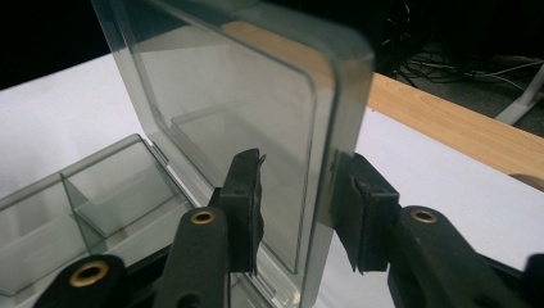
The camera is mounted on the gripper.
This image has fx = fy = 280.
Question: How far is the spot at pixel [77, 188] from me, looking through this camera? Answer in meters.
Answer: 0.228 m

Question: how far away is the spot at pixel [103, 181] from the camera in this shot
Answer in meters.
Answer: 0.242 m

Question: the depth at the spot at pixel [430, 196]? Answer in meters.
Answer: 0.226 m

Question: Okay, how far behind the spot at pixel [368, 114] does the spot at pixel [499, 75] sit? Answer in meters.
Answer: 1.214 m

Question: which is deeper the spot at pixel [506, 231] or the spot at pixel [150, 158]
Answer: The spot at pixel [150, 158]

